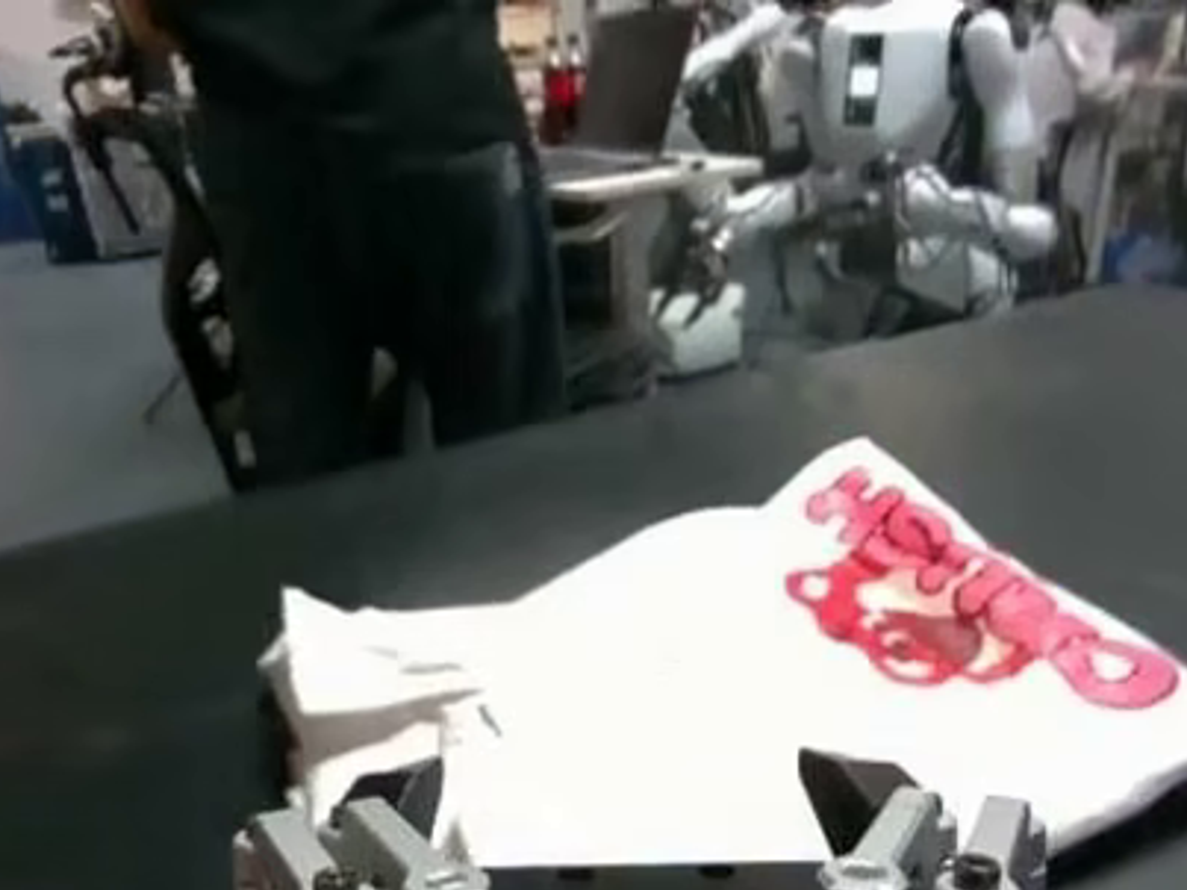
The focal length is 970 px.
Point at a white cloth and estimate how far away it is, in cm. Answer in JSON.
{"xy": [617, 702], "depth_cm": 30.8}
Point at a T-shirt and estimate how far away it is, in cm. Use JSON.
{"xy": [393, 69], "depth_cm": 93.0}
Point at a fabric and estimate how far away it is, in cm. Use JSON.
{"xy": [387, 249], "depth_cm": 102.8}
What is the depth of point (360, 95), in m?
0.934
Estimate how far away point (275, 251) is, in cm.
102.0
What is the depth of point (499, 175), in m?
1.017
